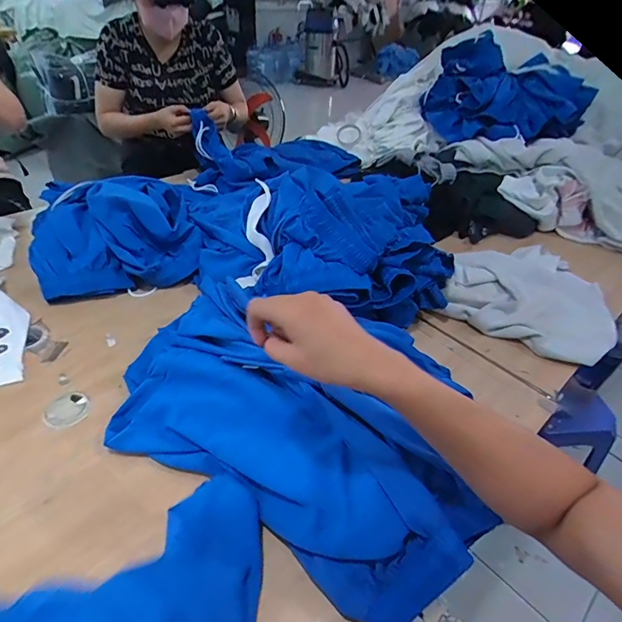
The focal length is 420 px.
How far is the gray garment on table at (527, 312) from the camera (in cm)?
89.8
